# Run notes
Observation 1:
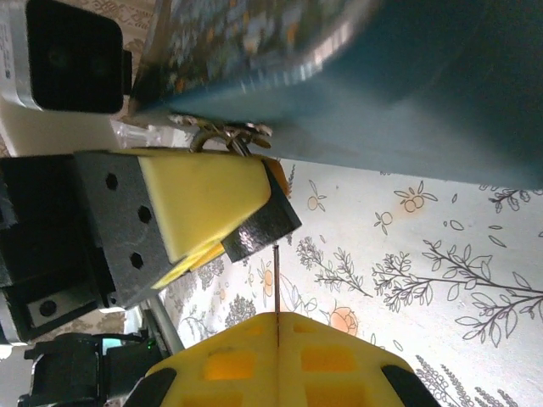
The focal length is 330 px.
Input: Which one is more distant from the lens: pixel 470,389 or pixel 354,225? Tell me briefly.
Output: Probably pixel 354,225.
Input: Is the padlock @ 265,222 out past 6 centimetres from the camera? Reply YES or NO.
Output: YES.
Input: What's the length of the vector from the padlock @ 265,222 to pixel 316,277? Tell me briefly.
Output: Somewhere around 7.9 centimetres.
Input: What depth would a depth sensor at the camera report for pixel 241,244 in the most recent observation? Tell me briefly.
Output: 12.1 centimetres.
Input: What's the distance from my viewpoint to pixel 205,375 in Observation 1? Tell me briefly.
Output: Depth: 6.5 centimetres.
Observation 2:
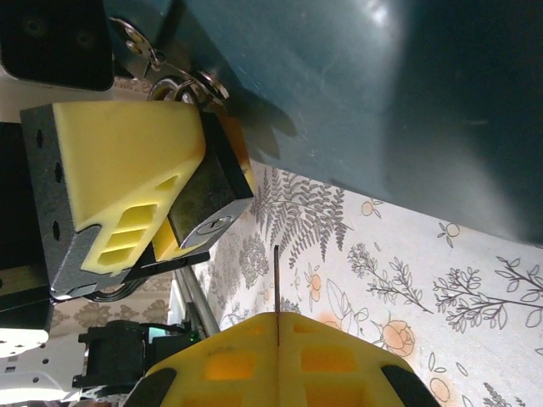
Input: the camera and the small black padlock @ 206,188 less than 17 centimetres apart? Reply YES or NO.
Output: YES.
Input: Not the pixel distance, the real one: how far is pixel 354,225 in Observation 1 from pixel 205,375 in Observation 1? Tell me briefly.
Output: Close to 11.0 centimetres.
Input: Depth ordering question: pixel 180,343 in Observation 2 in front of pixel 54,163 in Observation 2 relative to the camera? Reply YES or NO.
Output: NO.
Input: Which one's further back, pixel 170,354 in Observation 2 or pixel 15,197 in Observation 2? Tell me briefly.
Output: The farther one is pixel 170,354 in Observation 2.
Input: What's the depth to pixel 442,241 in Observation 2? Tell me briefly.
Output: About 13.5 centimetres.
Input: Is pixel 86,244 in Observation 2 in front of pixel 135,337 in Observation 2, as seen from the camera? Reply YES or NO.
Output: YES.
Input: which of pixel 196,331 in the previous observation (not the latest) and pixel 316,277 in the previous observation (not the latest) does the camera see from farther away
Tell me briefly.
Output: Looks like pixel 196,331 in the previous observation (not the latest).
